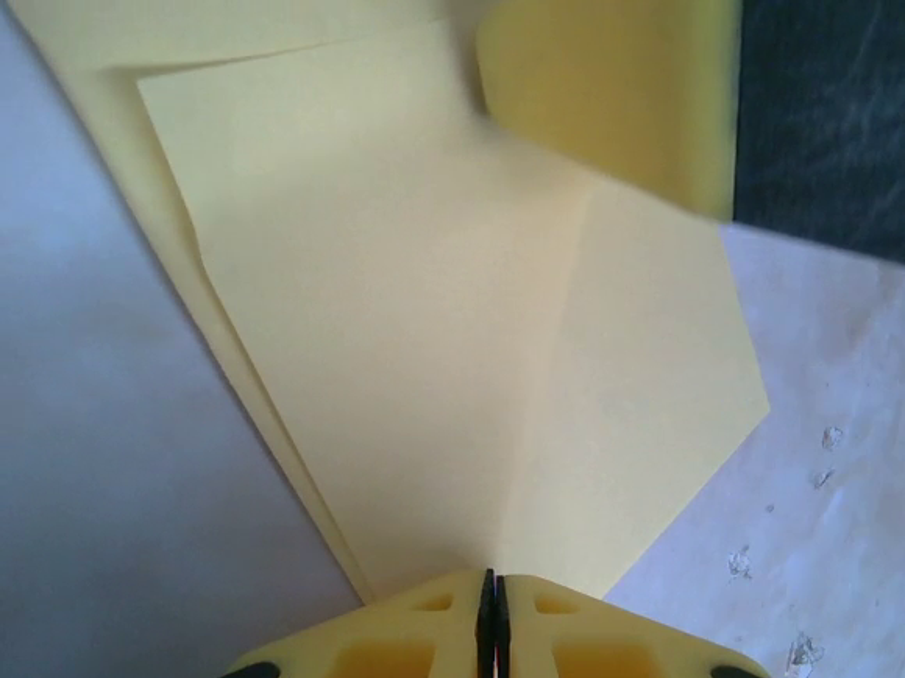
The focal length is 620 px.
What up/down adjustment of the end effector, in its own frame, centers it on the yellow sheet at pixel (393, 279)? -> Up by 4.7 cm
How far to go forward till I'm level with the yellow sheet at pixel (393, 279)? -> 1.4 cm
Looking at the image, how far left or right of the fingertips is the yellow sheet at pixel (393, 279)? -> Left by 1.4 cm
